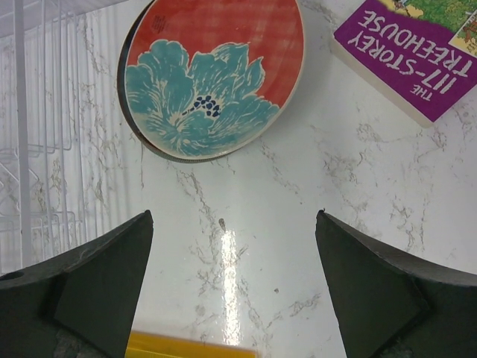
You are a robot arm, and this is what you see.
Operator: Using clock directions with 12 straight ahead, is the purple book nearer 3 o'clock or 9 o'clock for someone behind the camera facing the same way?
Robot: 3 o'clock
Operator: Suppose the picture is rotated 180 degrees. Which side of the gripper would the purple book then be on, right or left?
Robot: left
